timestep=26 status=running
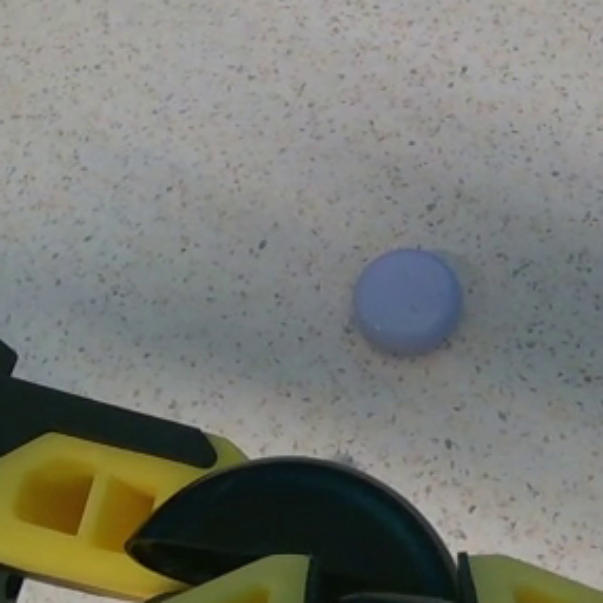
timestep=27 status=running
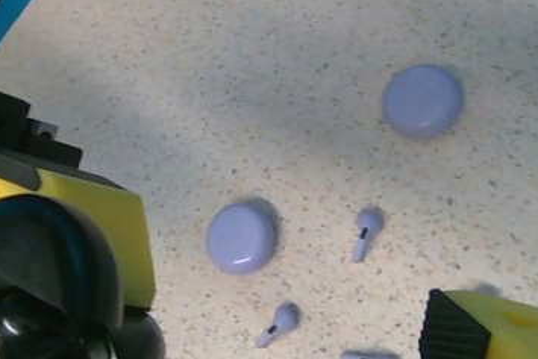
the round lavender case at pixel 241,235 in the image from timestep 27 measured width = 4.9 cm.
